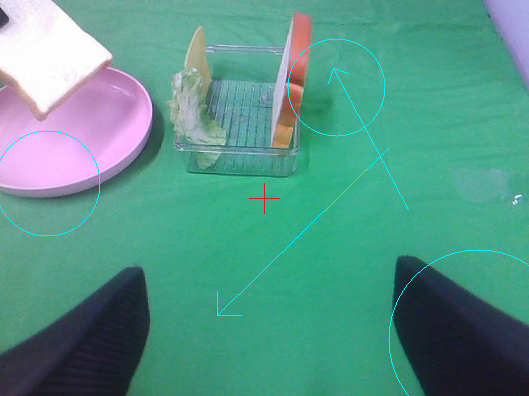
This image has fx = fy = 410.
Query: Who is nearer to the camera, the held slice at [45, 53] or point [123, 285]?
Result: point [123, 285]
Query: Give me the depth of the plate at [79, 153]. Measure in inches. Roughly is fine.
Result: 18
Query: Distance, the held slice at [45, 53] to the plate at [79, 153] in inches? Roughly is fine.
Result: 5
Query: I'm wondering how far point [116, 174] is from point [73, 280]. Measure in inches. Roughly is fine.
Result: 5
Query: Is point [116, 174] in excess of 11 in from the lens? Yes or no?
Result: yes
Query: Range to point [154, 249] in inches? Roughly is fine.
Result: 16
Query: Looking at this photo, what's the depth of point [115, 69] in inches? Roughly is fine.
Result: 23
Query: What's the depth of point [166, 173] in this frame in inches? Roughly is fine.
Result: 18
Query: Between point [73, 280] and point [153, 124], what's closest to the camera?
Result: point [73, 280]
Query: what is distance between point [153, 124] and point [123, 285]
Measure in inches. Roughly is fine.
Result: 17
